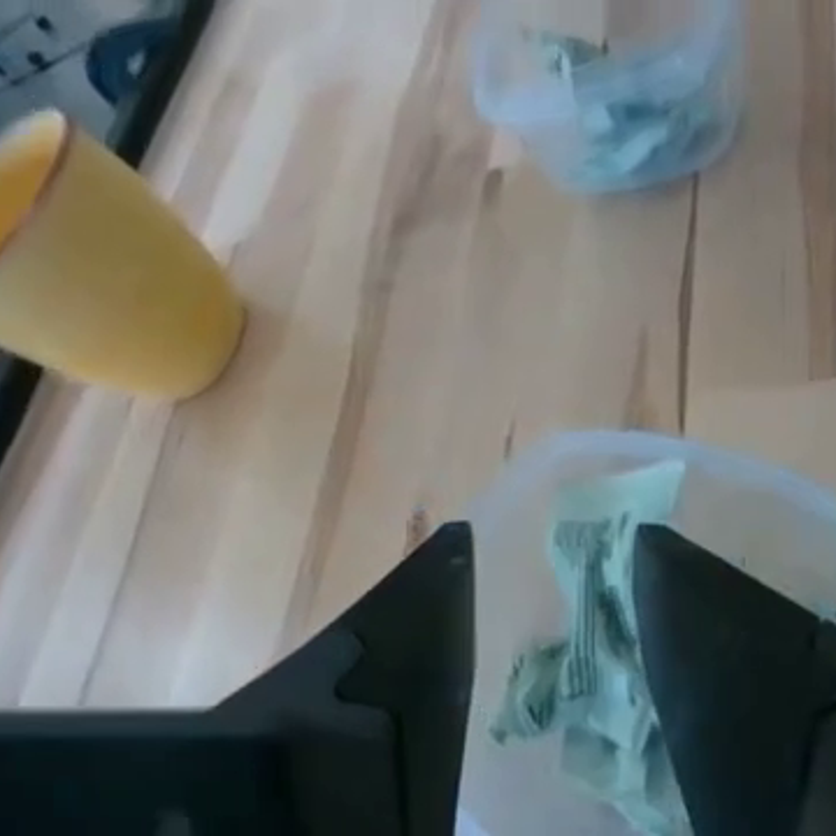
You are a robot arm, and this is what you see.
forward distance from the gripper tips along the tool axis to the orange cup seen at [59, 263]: 6.5 in
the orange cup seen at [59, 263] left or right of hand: Left
